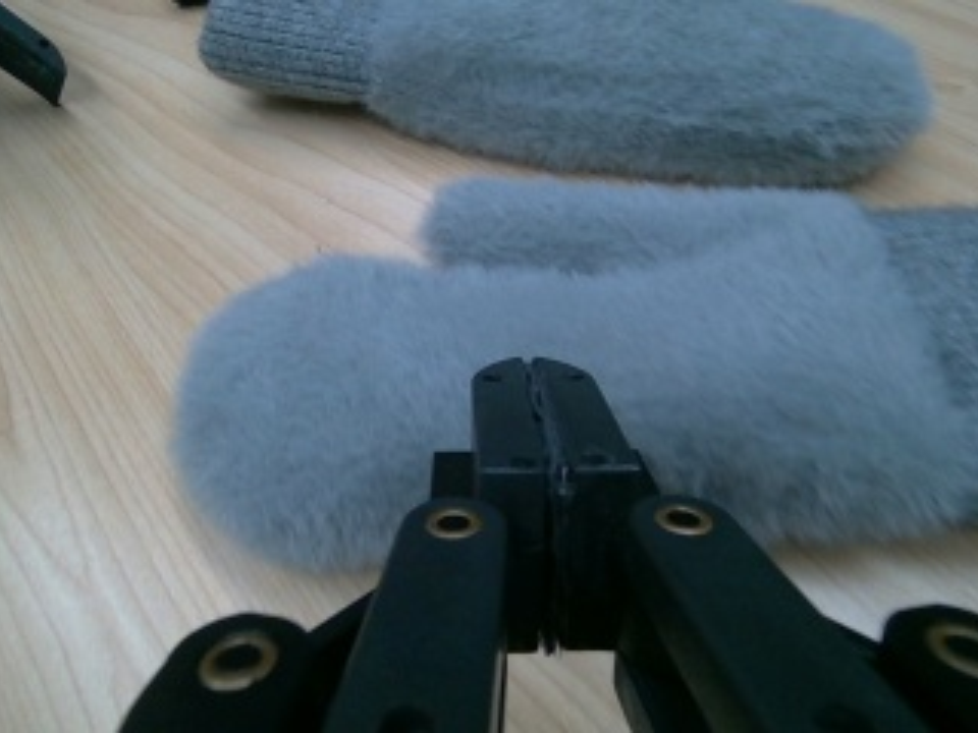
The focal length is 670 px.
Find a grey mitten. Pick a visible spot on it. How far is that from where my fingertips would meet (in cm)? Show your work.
Where the fingertips would meet: pixel (522, 404), depth ≈ 11.2 cm
Grey mitten: pixel (765, 93), depth ≈ 18.7 cm
Ahead = object depth - fingertip depth = 18.7 - 11.2 = 7.5 cm
Right of the fingertips ≈ 7.5 cm
Down from the fingertips ≈ -8.4 cm
Distance = sqrt(ahead^2 + right^2 + down^2) = sqrt(7.5^2 + 7.5^2 + (-8.4)^2) = 13.5 cm
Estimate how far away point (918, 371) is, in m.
0.143
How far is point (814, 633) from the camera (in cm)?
5.4
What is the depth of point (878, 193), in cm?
20.2
